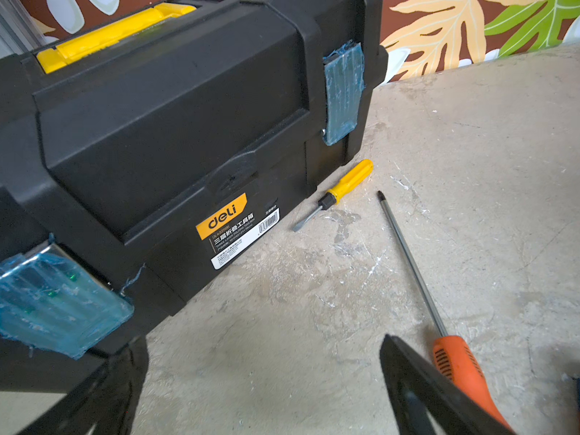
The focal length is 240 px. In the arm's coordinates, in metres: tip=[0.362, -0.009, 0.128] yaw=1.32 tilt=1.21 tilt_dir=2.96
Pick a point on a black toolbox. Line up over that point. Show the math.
Black toolbox: at (166, 132)
Spot straight below the gripper: (294, 396)
Offset right in the picture ≈ -0.051 m
Offset up in the picture ≈ 0.098 m
Picture right, in the arm's axes = (cos(yaw), sin(yaw)) = (cos(1.32), sin(1.32)) = (0.248, 0.969)
Picture up, in the arm's axes = (-sin(yaw), cos(yaw)) = (-0.969, 0.248)
Move = offset right × picture right + offset up × picture up = -0.051 × (0.248, 0.969) + 0.098 × (-0.969, 0.248) = (-0.108, -0.025) m
New position = tip + move = (0.362, -0.009) + (-0.108, -0.025) = (0.254, -0.034) m
Distance to move = √((-0.108)² + (-0.025)²) = 0.111 m
Lined up before moving (within 0.02 m)? 0.111 ≥ 0.02, so no
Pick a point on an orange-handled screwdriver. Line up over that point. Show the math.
Orange-handled screwdriver: at (464, 373)
Spot straight below the gripper: (294, 396)
Offset right in the picture ≈ 0.111 m
Offset up in the picture ≈ 0.006 m
Picture right, in the arm's axes = (cos(yaw), sin(yaw)) = (cos(1.32), sin(1.32)) = (0.248, 0.969)
Picture up, in the arm's axes = (-sin(yaw), cos(yaw)) = (-0.969, 0.248)
Move = offset right × picture right + offset up × picture up = 0.111 × (0.248, 0.969) + 0.006 × (-0.969, 0.248) = (0.022, 0.109) m
New position = tip + move = (0.362, -0.009) + (0.022, 0.109) = (0.384, 0.100) m
Distance to move = √(0.022² + 0.109²) = 0.111 m
Lined up before moving (within 0.02 m)? 0.111 ≥ 0.02, so no
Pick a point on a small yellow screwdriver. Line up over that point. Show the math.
Small yellow screwdriver: at (347, 188)
Spot straight below the gripper: (294, 396)
Offset right in the picture ≈ 0.075 m
Offset up in the picture ≈ 0.178 m
Picture right, in the arm's axes = (cos(yaw), sin(yaw)) = (cos(1.32), sin(1.32)) = (0.248, 0.969)
Picture up, in the arm's axes = (-sin(yaw), cos(yaw)) = (-0.969, 0.248)
Move = offset right × picture right + offset up × picture up = 0.075 × (0.248, 0.969) + 0.178 × (-0.969, 0.248) = (-0.154, 0.117) m
New position = tip + move = (0.362, -0.009) + (-0.154, 0.117) = (0.208, 0.108) m
Distance to move = √((-0.154)² + 0.117²) = 0.193 m
Lined up before moving (within 0.02 m)? 0.193 ≥ 0.02, so no
